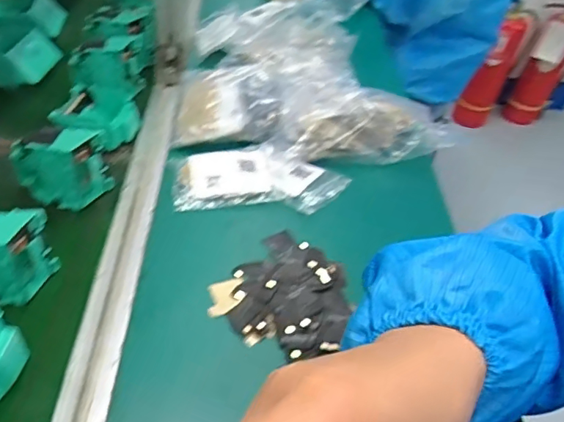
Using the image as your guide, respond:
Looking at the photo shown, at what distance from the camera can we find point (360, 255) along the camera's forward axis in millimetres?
668

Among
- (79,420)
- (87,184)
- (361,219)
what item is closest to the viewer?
(79,420)

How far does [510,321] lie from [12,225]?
33.9cm

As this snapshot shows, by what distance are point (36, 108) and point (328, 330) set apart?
1.558 feet

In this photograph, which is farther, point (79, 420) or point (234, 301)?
point (234, 301)

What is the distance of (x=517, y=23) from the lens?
1.858m

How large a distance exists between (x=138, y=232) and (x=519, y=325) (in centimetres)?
33.5

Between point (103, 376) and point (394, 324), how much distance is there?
0.735 feet

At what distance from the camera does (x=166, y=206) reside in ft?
1.617

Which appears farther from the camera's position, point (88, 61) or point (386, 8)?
point (386, 8)

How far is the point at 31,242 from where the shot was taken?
1.267 feet

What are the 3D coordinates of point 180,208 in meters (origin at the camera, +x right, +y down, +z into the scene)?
(-0.101, -0.002, 0.493)

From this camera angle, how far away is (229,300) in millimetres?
423

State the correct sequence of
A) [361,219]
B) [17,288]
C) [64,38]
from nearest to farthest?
[17,288] → [361,219] → [64,38]

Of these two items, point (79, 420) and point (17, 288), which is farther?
point (17, 288)

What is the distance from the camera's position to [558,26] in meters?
1.891

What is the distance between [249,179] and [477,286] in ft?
1.004

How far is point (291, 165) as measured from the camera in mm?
550

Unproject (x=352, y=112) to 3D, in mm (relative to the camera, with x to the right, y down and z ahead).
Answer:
(76, -108, 573)

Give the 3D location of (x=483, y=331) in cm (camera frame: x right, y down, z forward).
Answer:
(9.3, 5.7, 24.4)

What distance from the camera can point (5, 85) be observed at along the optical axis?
0.612 meters

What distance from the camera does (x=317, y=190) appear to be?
53.3 centimetres

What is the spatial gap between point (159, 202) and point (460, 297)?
32.3 centimetres
